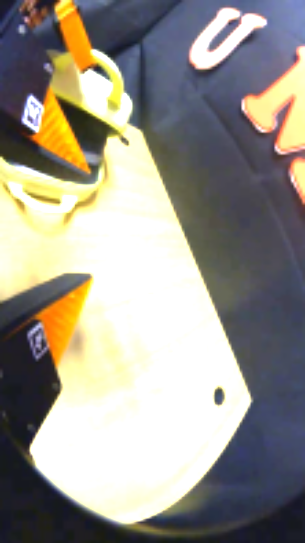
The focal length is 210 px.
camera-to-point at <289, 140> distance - 0.277 meters
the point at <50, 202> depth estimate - 0.343 meters
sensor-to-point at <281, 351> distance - 0.399 meters
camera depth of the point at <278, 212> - 0.348 meters
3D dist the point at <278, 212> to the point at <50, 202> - 0.527 meters
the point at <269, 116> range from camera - 0.294 meters
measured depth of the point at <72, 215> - 0.386 meters
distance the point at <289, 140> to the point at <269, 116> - 0.084 meters
